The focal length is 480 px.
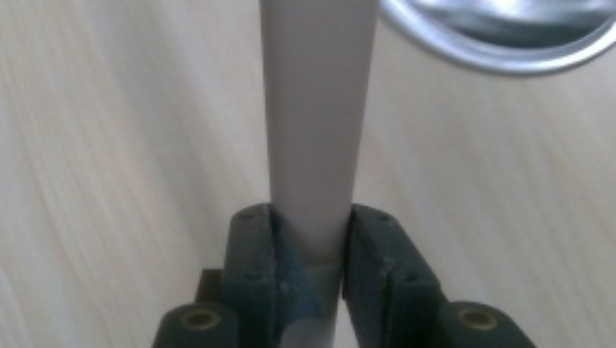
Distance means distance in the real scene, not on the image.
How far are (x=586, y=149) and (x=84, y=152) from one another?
0.668ft

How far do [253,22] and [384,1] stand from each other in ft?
0.183

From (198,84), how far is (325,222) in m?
0.112

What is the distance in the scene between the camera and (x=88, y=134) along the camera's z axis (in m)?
0.171

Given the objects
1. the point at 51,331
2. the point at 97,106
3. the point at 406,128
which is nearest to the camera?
the point at 51,331

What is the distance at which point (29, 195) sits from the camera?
6.34 inches

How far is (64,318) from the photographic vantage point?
15.4 cm

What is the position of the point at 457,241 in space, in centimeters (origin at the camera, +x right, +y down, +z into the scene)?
(5.8, 2.7, 19.0)

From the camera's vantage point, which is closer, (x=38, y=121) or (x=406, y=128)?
(x=38, y=121)

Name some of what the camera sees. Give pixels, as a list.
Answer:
- handle [316, 90]

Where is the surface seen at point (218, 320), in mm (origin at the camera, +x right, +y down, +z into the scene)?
(-13, 21, 67)

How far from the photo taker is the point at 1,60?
0.170 metres

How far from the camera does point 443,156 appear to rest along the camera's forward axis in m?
0.198

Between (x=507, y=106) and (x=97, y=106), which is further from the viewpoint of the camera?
(x=507, y=106)

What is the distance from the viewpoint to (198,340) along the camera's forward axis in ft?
0.204

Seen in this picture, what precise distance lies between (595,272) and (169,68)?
0.616ft

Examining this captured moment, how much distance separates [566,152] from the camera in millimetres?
211

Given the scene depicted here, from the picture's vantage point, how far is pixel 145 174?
17.1 centimetres
